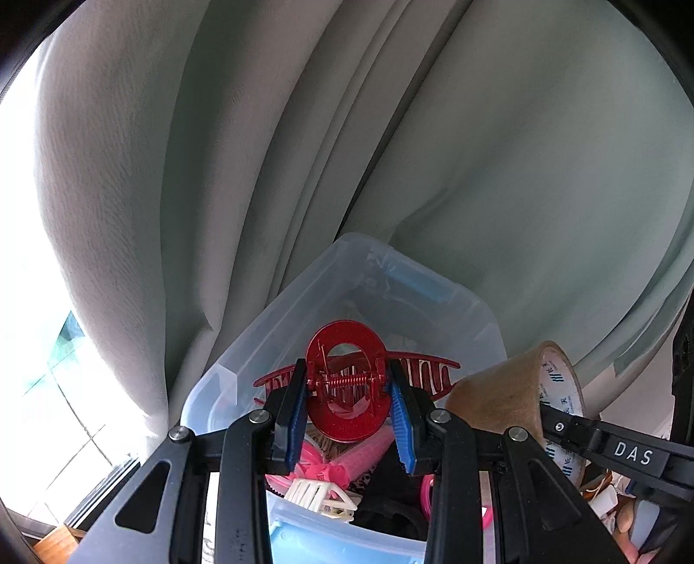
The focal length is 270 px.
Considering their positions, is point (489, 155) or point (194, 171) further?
point (489, 155)

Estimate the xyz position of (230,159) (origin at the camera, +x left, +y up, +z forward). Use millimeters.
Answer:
(76, 90, 149)

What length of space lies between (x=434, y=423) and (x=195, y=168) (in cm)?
19.7

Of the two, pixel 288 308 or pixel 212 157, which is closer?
pixel 212 157

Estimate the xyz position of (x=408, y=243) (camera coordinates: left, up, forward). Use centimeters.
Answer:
(-8.2, 6.9, 34.0)

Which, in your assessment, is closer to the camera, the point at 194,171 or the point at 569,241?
the point at 194,171

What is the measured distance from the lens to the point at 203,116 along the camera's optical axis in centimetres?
11.9

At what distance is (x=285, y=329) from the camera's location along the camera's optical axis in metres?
0.234

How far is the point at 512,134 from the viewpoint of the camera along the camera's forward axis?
0.219 metres

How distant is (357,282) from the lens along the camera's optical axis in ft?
1.067

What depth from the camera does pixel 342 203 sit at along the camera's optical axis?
0.296 m

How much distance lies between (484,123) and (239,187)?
0.266 metres

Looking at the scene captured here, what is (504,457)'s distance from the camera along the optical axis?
58 millimetres

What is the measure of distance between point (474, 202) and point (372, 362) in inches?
10.10

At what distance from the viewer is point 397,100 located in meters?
0.216

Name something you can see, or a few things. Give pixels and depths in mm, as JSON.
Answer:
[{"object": "grey-green curtain", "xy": [499, 151], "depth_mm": 236}]

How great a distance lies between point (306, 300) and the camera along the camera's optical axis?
0.269 metres

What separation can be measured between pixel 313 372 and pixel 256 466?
0.058m
